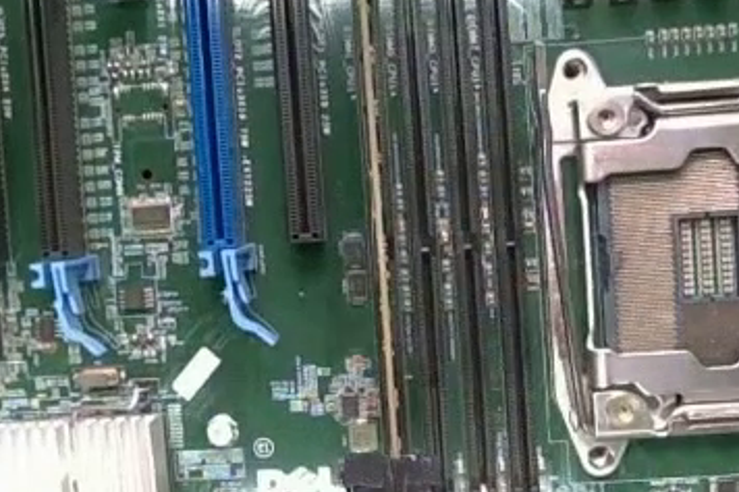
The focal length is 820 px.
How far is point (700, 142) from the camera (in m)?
0.191
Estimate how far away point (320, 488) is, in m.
0.205
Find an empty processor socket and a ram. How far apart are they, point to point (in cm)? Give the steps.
Empty processor socket: at (708, 246), depth: about 19.5 cm
Ram: at (376, 183), depth: about 20.0 cm
Offset across the image: about 8.1 cm
Depth offset = 20.0 - 19.5 = 0.5 cm
Straight-line distance = sqrt(offset across the image^2 + depth offset^2) = sqrt(8.1^2 + 0.5^2) = 8.1 cm
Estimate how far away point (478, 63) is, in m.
0.199
